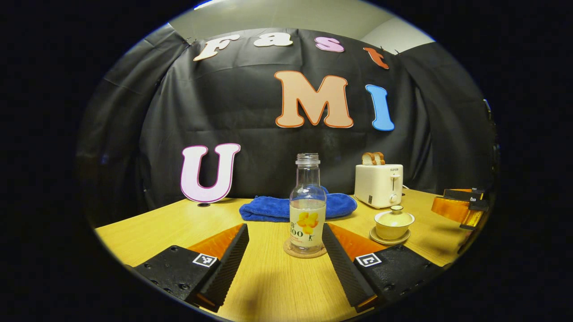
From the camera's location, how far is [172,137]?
1.726 ft

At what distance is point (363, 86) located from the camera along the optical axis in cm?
58.2

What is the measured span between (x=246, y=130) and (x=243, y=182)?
0.255 metres

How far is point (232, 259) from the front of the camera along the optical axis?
8.1 cm

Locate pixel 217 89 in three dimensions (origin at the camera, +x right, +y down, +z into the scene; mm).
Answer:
(-324, -405, 538)

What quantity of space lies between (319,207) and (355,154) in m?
0.511

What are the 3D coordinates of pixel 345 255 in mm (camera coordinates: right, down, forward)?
(42, 74, 75)

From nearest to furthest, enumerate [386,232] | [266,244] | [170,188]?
[386,232] < [266,244] < [170,188]

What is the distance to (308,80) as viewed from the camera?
0.552 m

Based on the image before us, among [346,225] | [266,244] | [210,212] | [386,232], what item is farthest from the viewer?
[210,212]

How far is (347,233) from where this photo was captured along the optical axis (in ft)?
0.368

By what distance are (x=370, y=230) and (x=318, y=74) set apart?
2.370 feet

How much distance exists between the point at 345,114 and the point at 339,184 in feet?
1.202

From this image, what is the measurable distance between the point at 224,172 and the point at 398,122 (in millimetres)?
959

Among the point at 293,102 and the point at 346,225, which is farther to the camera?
the point at 293,102

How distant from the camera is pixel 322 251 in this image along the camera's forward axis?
0.663 feet

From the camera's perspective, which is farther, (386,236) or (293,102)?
(293,102)

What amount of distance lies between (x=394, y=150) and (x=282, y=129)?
0.602 metres

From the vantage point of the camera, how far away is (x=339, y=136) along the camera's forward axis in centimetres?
59.6

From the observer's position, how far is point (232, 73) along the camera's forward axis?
530mm

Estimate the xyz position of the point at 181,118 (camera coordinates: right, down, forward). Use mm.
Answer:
(-511, -253, 531)

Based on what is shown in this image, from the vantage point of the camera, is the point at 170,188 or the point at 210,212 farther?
the point at 170,188

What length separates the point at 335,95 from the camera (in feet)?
1.857
